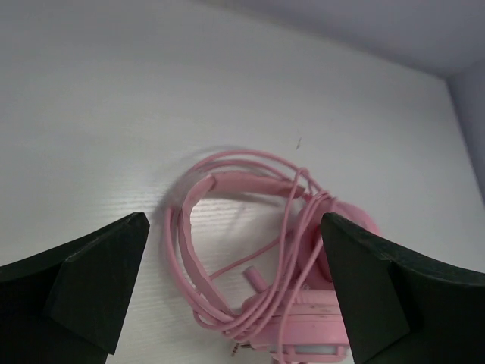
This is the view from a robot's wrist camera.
If you measured straight from pixel (x=224, y=224) to pixel (x=459, y=276) with a ruler, what would you get?
A. 53.4 cm
B. 26.0 cm
C. 6.1 cm
D. 12.6 cm
B. 26.0 cm
What's the distance between the headband at (x=190, y=243) and the headphones at (x=311, y=334)?
A. 19.9 cm
B. 11.7 cm
B. 11.7 cm
Answer this for the image: the headphones at (x=311, y=334) closer to the camera than the headband at (x=190, y=243)?
A. Yes
B. No
A. Yes
depth of pixel (x=224, y=224)
A. 31.8 cm
B. 19.8 cm
A. 31.8 cm
